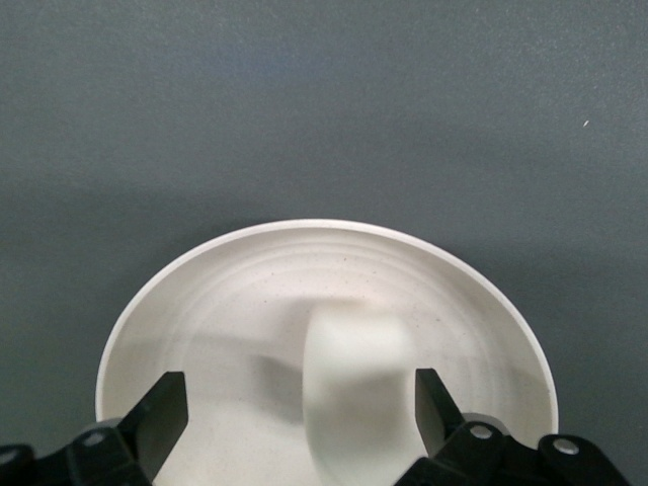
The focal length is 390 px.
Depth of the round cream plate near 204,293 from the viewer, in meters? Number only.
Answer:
0.169
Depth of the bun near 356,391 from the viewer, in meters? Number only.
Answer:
0.183
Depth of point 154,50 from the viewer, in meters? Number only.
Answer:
0.156
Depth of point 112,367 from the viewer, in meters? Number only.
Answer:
0.170
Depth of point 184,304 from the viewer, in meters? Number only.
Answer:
0.170
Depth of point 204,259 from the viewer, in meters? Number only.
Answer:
0.158
